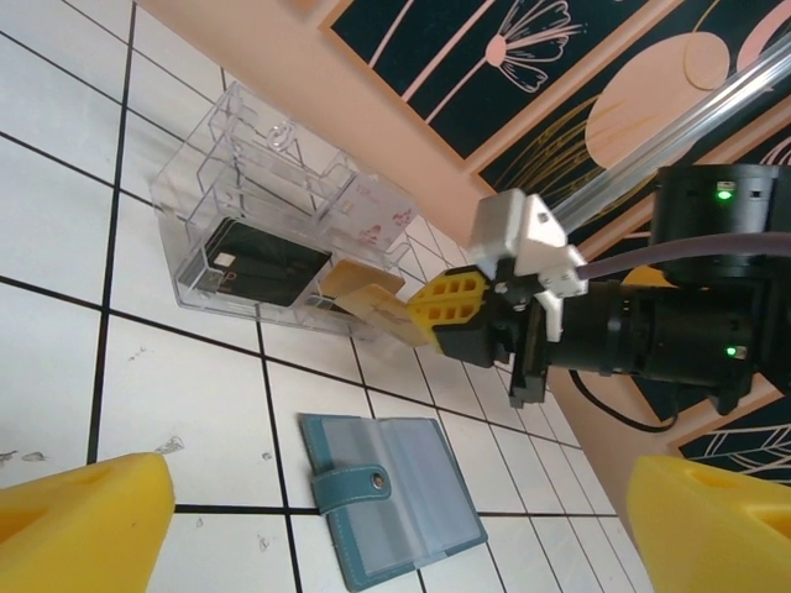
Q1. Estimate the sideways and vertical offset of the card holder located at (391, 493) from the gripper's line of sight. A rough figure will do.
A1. 3 mm to the left / 159 mm down.

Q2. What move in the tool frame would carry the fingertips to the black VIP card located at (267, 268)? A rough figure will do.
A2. 86 mm to the left / 53 mm down / 229 mm forward.

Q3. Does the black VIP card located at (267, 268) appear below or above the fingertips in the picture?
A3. Above.

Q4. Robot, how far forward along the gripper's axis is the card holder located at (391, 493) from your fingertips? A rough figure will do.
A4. 139 mm.

